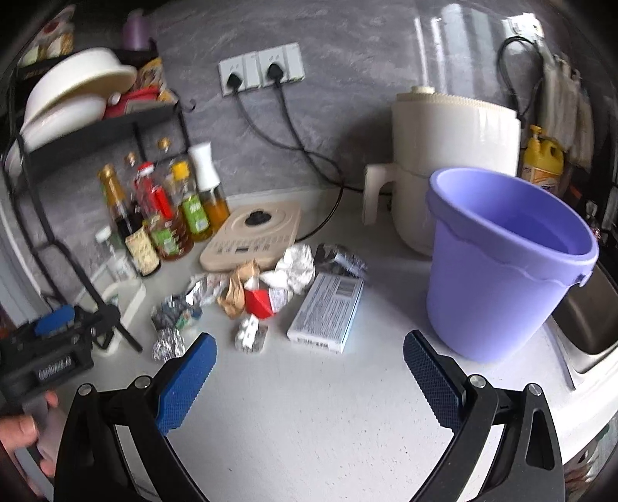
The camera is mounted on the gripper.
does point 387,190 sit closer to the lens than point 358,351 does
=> no
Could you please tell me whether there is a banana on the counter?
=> No, there is no banana on the counter.
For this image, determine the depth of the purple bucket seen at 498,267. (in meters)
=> about 0.125 m
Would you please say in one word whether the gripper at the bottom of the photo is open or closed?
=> Open
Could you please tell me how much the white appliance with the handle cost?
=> Can't tell from the photo.
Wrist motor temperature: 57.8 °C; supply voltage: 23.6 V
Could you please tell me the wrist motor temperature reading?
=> 57.8 °C
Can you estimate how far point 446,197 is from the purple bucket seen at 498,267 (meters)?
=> about 0.068 m
